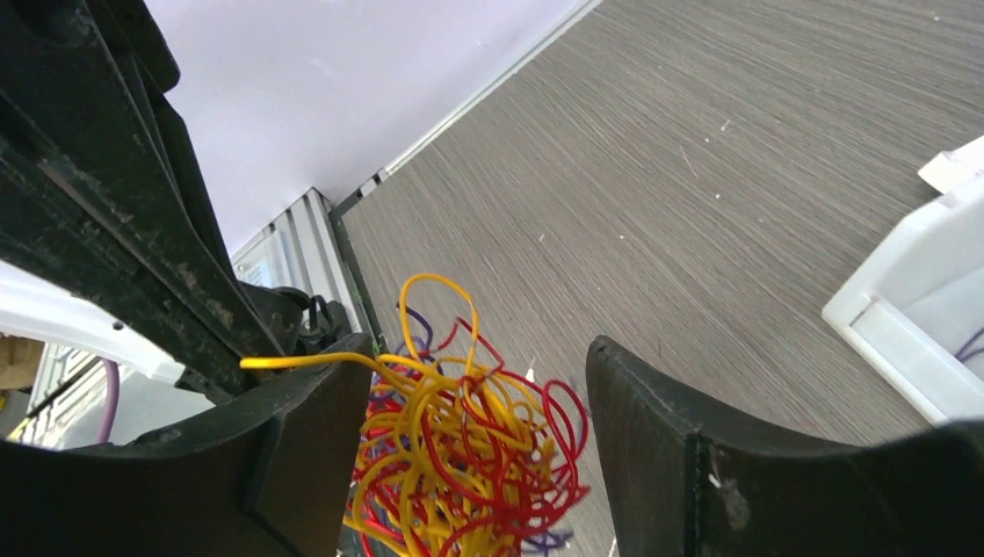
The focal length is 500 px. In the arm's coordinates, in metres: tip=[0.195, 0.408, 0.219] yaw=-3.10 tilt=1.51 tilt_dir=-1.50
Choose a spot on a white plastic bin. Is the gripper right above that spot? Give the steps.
White plastic bin: at (931, 272)
Where the gripper would land: (641, 492)
Gap right in the picture ≈ 0.168 m
Gap up in the picture ≈ 0.077 m
Picture right, in the arm's axes = (cos(yaw), sin(yaw)) = (cos(-3.10), sin(-3.10)) = (-0.999, -0.042)
Picture up, in the arm's axes = (-sin(yaw), cos(yaw)) = (0.042, -0.999)
Move = gap right × picture right + gap up × picture up = 0.168 × (-0.999, -0.042) + 0.077 × (0.042, -0.999) = (-0.165, -0.084) m
New position = tip + move = (0.195, 0.408) + (-0.165, -0.084) = (0.030, 0.324) m
Length of the move = √((-0.165)² + (-0.084)²) = 0.185 m
Lined up (within 0.02 m)? 0.185 ≥ 0.02, so no
